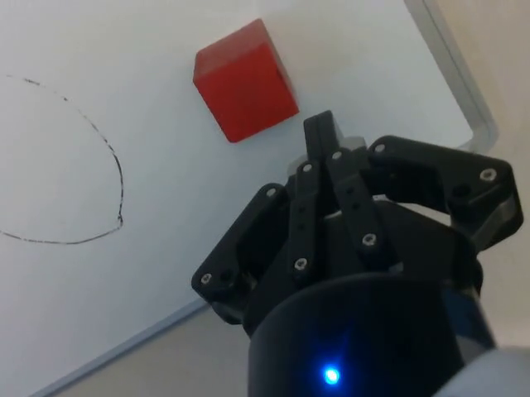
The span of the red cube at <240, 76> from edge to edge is 5 centimeters.
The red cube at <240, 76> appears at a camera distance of 29 centimeters.
